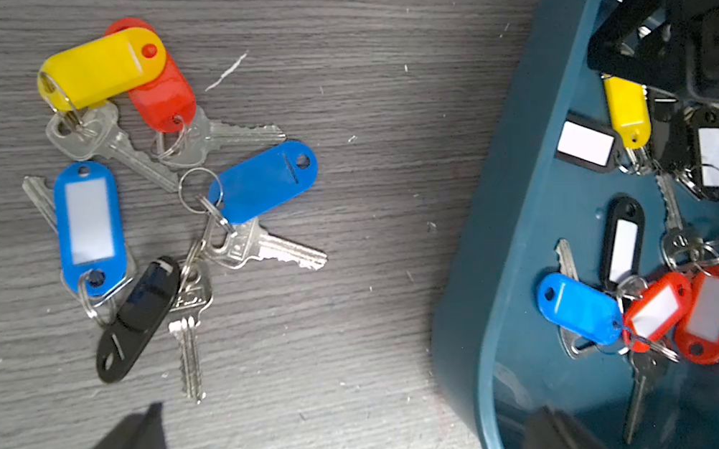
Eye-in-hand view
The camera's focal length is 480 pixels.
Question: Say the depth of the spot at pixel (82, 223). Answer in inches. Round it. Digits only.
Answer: 7

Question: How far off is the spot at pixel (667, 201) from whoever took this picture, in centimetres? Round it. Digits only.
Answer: 27

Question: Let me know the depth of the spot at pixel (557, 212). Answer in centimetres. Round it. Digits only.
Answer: 25

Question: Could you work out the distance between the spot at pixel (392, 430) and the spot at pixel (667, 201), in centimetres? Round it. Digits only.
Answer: 18

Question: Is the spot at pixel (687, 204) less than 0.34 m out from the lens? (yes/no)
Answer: yes

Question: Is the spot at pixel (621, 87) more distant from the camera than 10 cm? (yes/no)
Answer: yes

